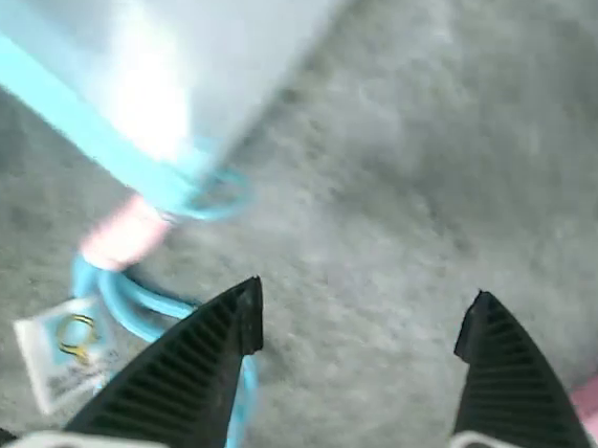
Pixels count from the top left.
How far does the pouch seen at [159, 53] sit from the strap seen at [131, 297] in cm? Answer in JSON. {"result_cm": 8.3}
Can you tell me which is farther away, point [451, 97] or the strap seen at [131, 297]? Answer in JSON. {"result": "strap seen at [131, 297]"}
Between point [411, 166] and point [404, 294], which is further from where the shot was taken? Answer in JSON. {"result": "point [404, 294]"}
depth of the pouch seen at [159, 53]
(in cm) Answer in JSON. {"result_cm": 12.9}
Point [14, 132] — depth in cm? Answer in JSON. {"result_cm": 14.1}
